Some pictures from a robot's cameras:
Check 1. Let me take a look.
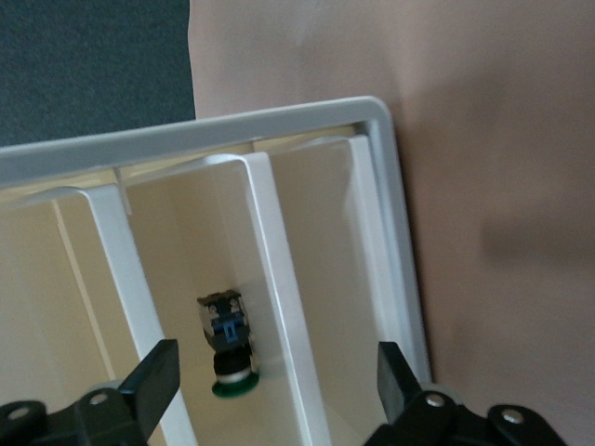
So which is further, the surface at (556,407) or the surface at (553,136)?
The surface at (556,407)
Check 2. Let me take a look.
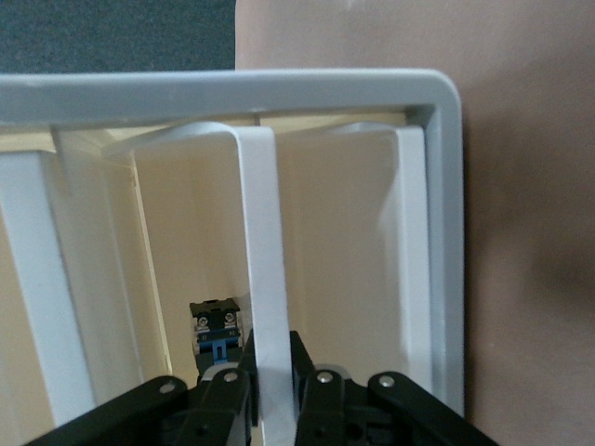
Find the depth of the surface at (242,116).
11.8 centimetres
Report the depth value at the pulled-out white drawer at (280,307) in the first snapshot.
17.6 centimetres
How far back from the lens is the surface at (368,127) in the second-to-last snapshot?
20.7 centimetres
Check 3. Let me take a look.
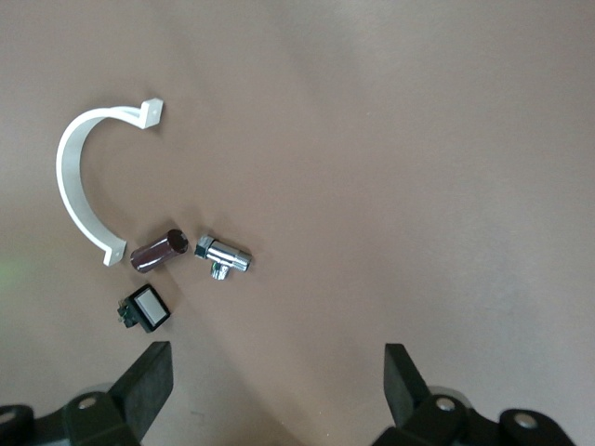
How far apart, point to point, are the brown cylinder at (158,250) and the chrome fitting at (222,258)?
7.1 centimetres
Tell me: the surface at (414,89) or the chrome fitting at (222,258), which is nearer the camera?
The surface at (414,89)
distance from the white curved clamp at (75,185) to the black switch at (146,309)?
16.4 centimetres
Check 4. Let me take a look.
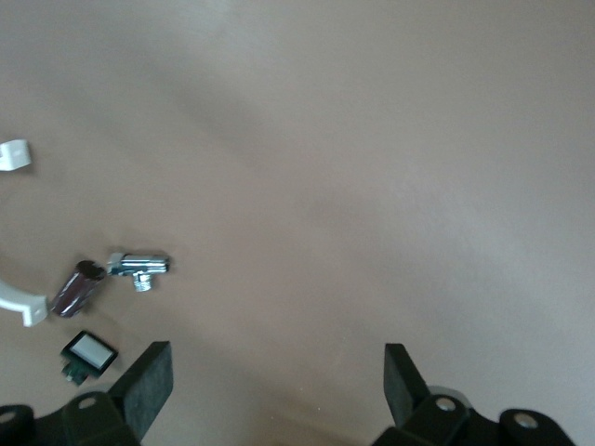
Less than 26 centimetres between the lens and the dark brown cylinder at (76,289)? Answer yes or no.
No
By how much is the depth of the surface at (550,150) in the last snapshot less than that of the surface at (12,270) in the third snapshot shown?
15.1 centimetres
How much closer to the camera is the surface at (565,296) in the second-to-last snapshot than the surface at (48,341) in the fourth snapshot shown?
9.7 centimetres
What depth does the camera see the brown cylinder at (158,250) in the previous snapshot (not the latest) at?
38.6 centimetres
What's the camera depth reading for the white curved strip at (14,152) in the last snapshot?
34.5 centimetres
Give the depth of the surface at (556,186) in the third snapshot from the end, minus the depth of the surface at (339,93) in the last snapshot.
-21.3 centimetres
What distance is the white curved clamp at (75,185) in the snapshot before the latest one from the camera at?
40.8 centimetres
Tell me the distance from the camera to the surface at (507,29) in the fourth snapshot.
31.1 centimetres
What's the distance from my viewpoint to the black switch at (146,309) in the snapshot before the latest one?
42.2 centimetres
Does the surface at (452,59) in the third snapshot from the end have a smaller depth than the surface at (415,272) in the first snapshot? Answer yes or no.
Yes
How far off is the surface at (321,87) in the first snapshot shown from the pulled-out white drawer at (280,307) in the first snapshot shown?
17.6 centimetres
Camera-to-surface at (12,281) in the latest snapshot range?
40.4 centimetres
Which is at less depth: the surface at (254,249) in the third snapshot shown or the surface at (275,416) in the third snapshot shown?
The surface at (254,249) in the third snapshot shown
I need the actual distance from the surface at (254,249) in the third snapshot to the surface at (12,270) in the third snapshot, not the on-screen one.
36.1 centimetres
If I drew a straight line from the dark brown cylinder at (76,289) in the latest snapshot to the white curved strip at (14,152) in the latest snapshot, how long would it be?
14.6 centimetres
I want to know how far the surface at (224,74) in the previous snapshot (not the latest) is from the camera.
33.5 centimetres
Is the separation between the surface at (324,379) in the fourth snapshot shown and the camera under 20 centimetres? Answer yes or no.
No
